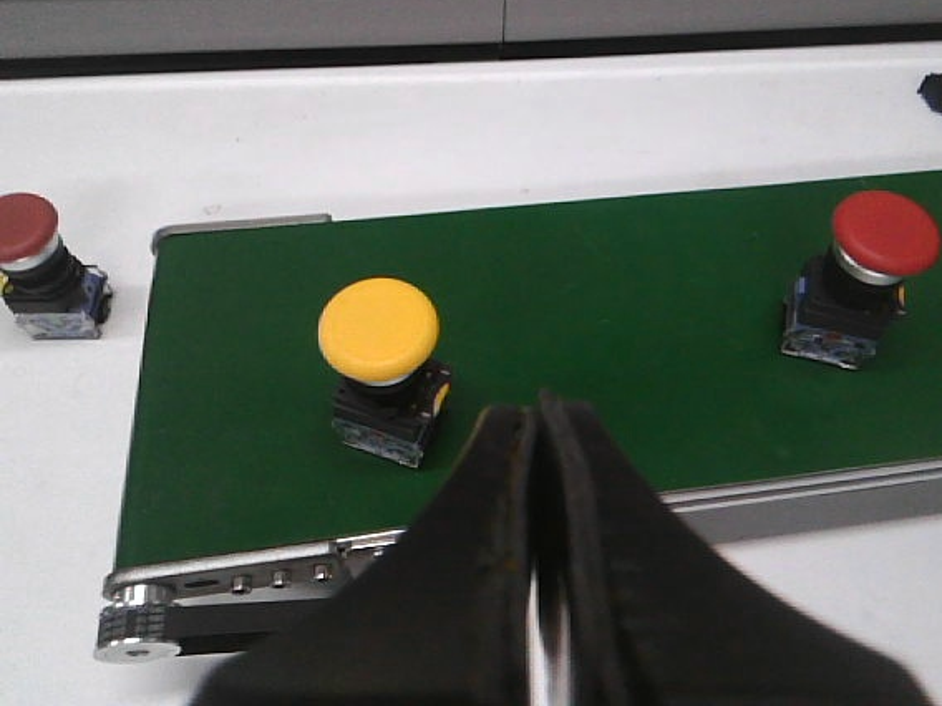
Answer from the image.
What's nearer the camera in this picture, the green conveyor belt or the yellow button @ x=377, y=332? the yellow button
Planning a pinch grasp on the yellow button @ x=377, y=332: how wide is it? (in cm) 3.9 cm
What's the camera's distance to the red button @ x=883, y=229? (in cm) 29.4 cm
